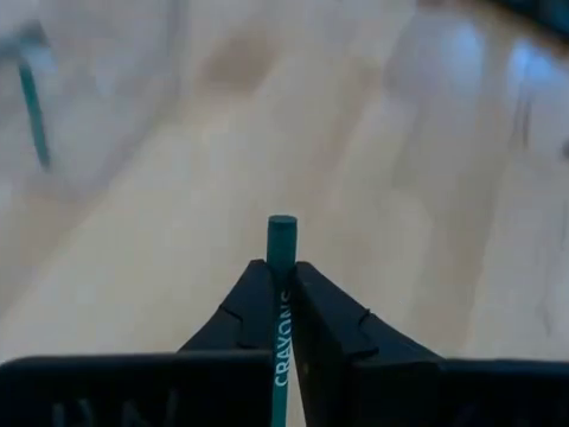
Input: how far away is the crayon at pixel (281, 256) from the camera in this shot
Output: 105 millimeters
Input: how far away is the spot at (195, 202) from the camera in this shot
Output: 279 millimeters
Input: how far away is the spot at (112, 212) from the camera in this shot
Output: 259 millimeters
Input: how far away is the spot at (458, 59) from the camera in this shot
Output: 419 millimeters
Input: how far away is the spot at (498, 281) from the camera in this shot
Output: 323 millimeters
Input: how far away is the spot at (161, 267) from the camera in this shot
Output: 254 millimeters
